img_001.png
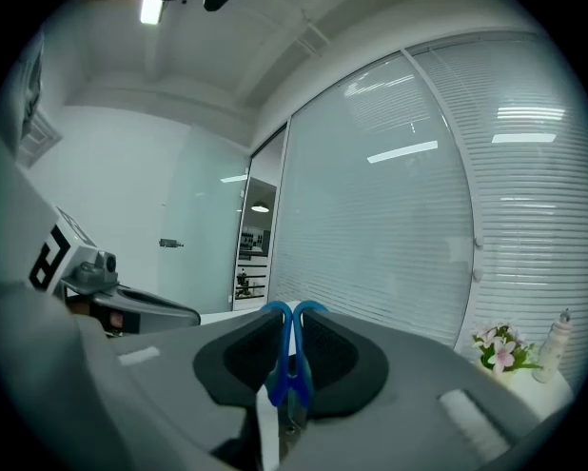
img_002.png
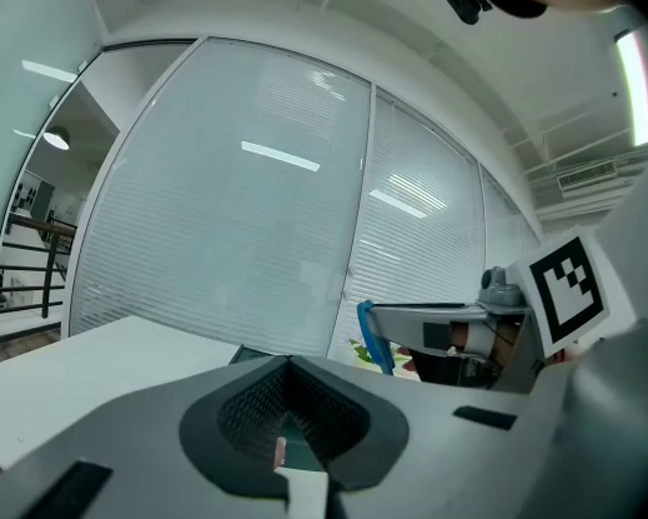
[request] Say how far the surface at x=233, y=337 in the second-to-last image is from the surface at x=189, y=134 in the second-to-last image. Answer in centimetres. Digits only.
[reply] 221.4
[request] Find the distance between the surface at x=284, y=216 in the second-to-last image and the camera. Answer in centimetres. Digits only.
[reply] 109.5
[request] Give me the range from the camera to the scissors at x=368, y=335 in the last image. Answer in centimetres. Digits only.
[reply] 16.8
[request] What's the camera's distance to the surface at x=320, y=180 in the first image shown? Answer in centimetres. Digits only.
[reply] 86.1
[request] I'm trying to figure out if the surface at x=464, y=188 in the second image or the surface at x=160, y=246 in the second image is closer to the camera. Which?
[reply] surface at x=160, y=246 in the second image
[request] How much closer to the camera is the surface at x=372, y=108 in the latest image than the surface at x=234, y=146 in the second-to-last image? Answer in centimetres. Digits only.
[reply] 84.0
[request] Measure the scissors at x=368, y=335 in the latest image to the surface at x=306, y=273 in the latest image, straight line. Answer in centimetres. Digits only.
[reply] 58.6
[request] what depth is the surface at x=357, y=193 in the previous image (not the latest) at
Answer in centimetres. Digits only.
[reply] 65.4
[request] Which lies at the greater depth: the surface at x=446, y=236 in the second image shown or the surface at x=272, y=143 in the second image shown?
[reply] surface at x=446, y=236 in the second image shown
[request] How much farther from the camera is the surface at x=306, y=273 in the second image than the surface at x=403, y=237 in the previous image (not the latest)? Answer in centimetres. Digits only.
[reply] 26.9
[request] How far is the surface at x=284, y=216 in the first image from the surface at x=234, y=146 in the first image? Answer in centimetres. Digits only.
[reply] 156.7
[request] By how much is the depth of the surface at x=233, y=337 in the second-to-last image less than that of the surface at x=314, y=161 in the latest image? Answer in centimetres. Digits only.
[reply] 73.9
